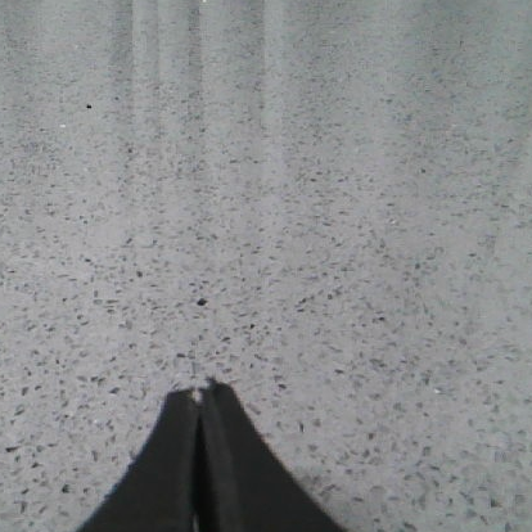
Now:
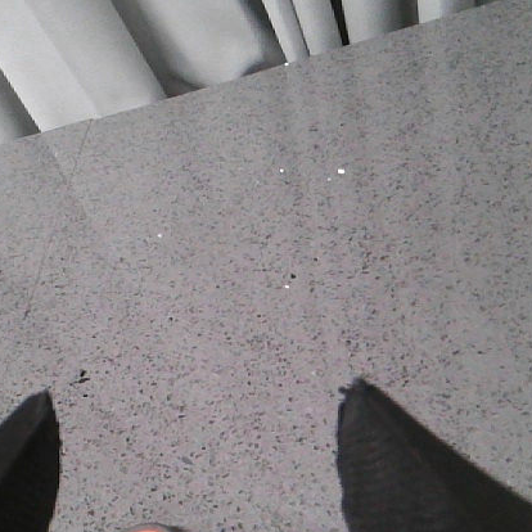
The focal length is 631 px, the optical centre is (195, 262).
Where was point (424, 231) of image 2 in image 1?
[229, 88]
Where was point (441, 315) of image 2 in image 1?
[228, 139]
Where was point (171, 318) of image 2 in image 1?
out of view
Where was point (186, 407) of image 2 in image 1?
out of view
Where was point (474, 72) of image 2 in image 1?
[302, 5]
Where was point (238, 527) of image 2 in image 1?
out of view
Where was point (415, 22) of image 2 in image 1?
out of view
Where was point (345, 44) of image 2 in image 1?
out of view
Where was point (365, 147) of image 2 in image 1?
[191, 37]
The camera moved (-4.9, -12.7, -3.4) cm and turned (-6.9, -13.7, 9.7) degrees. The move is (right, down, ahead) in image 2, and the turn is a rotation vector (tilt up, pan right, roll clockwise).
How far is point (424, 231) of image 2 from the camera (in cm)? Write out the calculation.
In image 1: (229, 88)
Lens distortion: small
Corrected for the turn = (229, 88) rotated by (6.9, 13.7, -9.7) degrees = (350, -22)
Shift in y = -22 − 231 = -253 px
Pixels from centre = -22 − 262 = -284 px
Depth = (focal length × move down − pixels from centre × move ahead) ÷ shift = (631 × (-12.7) − (-284) × (-3.4)) ÷ (-253) = (-8013.7 − 965.6) ÷ (-253) = -8979.3 ÷ (-253) = 35.5 cm
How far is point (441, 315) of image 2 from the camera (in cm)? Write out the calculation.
In image 1: (228, 139)
Lens distortion: small
Corrected for the turn = (228, 139) rotated by (6.9, 13.7, -9.7) degrees = (357, 34)
Shift in y = 34 − 315 = -281 px
Pixels from centre = 34 − 262 = -228 px
Depth = (focal length × move down − pixels from centre × move ahead) ÷ shift = (631 × (-12.7) − (-228) × (-3.4)) ÷ (-281) = (-8013.7 − 775.2) ÷ (-281) = -8788.9 ÷ (-281) = 31.3 cm
